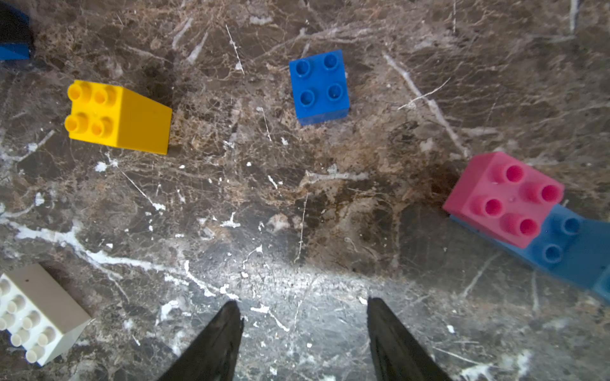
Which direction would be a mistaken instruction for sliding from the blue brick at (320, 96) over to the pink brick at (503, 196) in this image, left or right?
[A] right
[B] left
B
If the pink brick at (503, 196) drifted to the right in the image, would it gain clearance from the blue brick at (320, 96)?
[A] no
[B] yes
B
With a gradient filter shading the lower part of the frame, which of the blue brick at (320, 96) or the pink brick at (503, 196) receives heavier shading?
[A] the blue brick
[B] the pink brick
B
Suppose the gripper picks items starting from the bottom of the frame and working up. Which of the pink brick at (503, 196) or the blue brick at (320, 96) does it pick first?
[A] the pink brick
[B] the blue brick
A
